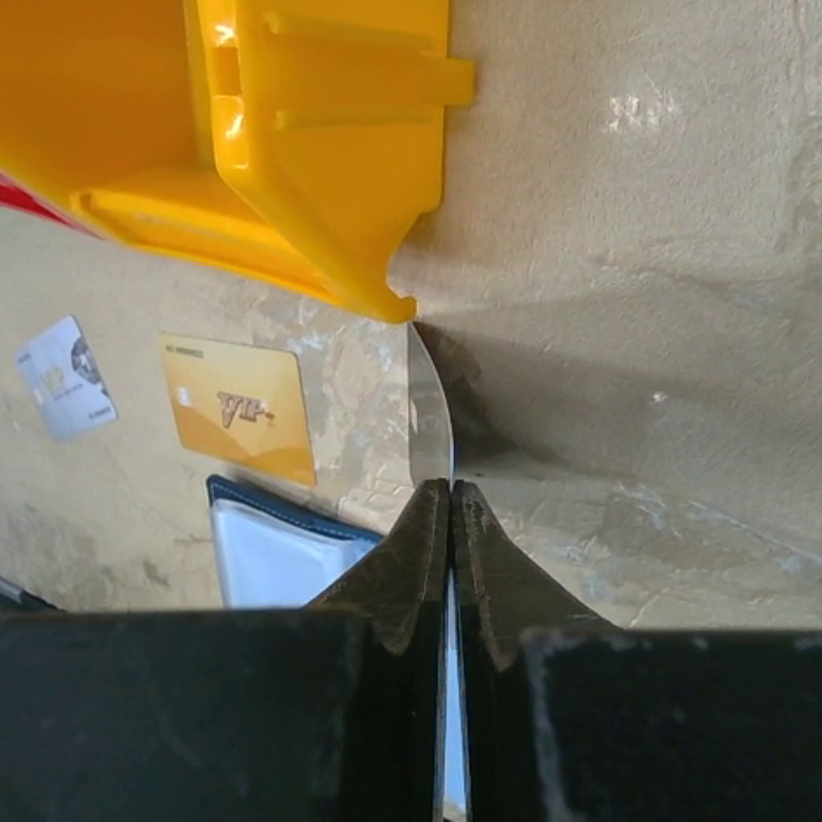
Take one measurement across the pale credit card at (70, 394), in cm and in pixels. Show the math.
True size ≈ 5.2 cm
Edge pixels: (42, 336), (87, 427)
Apparent size = sqrt((87 - 42)^2 + (427 - 336)^2) = 102 px
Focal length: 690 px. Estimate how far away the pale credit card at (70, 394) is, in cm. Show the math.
Distance = focal length * true size / apparent size = 690 * 5.2 / 102 = 35.2 cm
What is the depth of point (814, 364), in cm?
14.8
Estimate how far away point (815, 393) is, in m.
0.15
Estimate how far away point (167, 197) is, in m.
0.19
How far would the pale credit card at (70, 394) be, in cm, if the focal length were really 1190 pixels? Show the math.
Distance = focal length * true size / apparent size = 1190 * 5.2 / 102 = 60.7 cm
